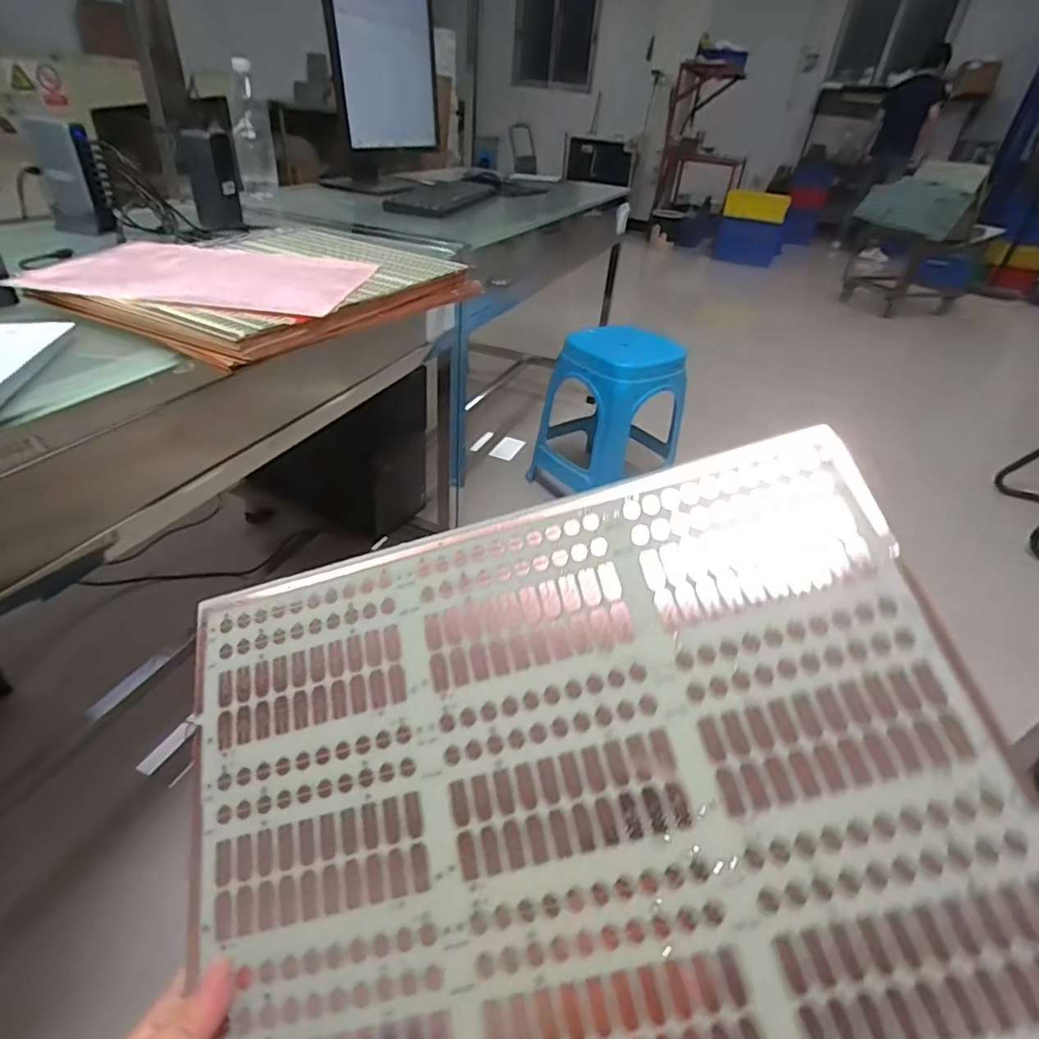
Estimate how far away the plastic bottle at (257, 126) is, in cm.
111.8
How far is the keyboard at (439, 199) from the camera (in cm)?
127.0
